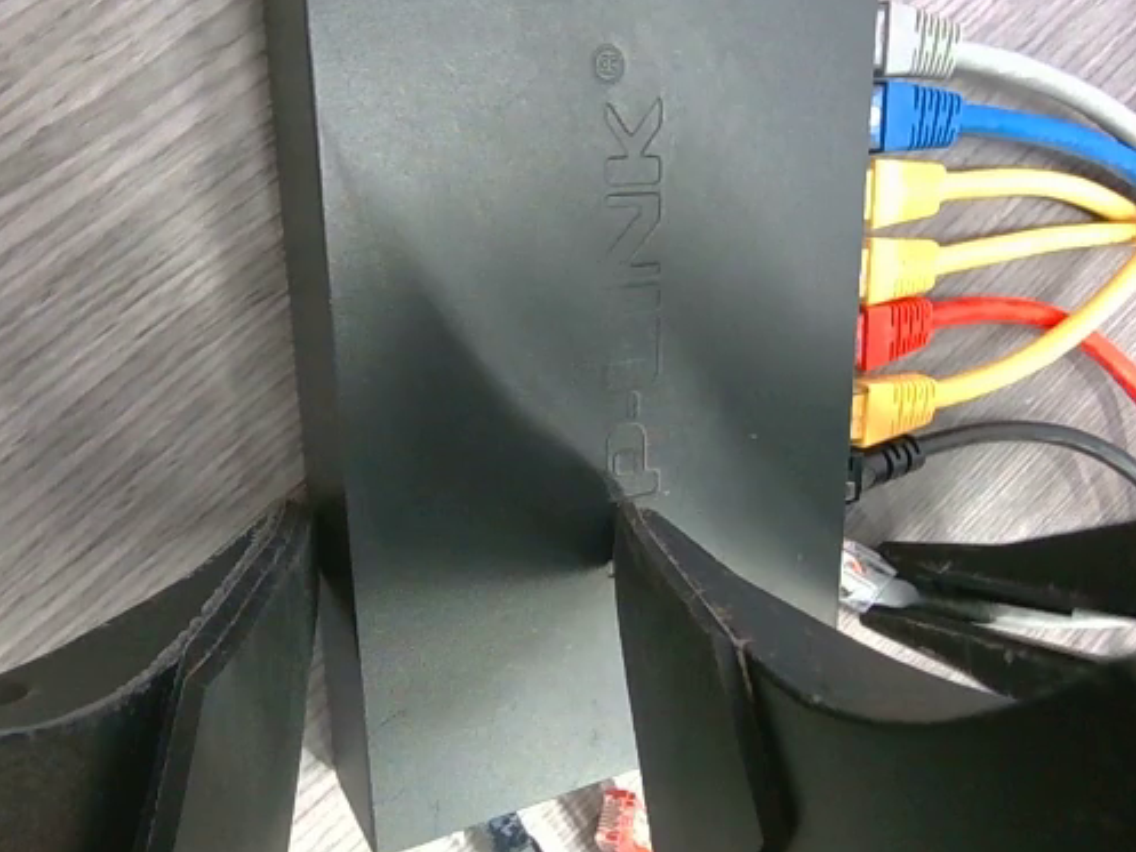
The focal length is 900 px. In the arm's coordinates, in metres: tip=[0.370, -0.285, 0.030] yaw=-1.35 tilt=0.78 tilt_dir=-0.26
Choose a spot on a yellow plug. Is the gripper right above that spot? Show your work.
Yellow plug: at (890, 405)
Spot straight below the gripper: (468, 521)
Error right in the image ~ 0.093 m
Error up in the image ~ 0.013 m
Image right, in the arm's axes = (cos(yaw), sin(yaw)) = (cos(-1.35), sin(-1.35)) = (0.219, -0.976)
Image up, in the arm's axes = (-sin(yaw), cos(yaw)) = (0.976, 0.219)
Move = error right * image right + error up * image up = 0.093 * (0.219, -0.976) + 0.013 * (0.976, 0.219) = (0.033, -0.088) m
Target = tip + move = (0.370, -0.285) + (0.033, -0.088) = (0.403, -0.373) m
Length of the move = sqrt(0.033**2 + (-0.088)**2) = 0.094 m
Lined up (within 0.02 m)? 0.094 >= 0.02, so no
